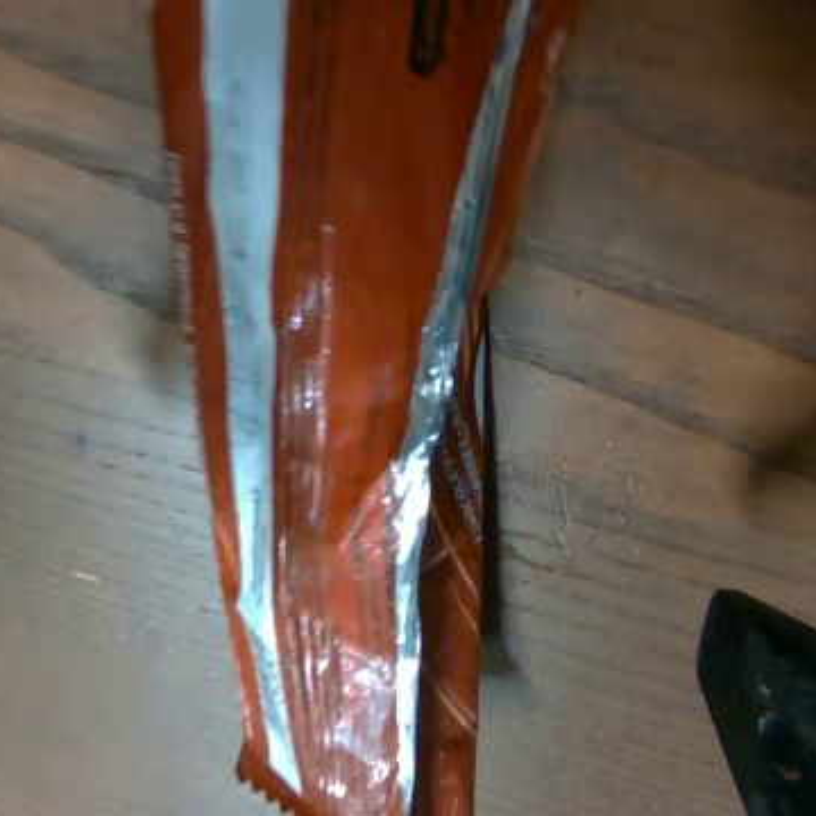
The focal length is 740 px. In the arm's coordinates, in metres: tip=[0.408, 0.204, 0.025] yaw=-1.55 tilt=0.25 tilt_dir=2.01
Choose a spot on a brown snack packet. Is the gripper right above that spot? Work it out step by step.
Brown snack packet: at (354, 105)
Where the gripper would land: (312, 649)
Gap right in the image: about 0.004 m
Gap up in the image: about 0.069 m
Image right, in the arm's axes = (cos(yaw), sin(yaw)) = (cos(-1.55), sin(-1.55)) = (0.021, -1.000)
Image up, in the arm's axes = (-sin(yaw), cos(yaw)) = (1.000, 0.021)
Move = gap right * image right + gap up * image up = 0.004 * (0.021, -1.000) + 0.069 * (1.000, 0.021) = (0.069, -0.003) m
New position = tip + move = (0.408, 0.204) + (0.069, -0.003) = (0.477, 0.201) m
Length of the move = sqrt(0.069^2 + (-0.003)^2) = 0.069 m
Lined up (within 0.02 m)? 0.069 >= 0.02, so no
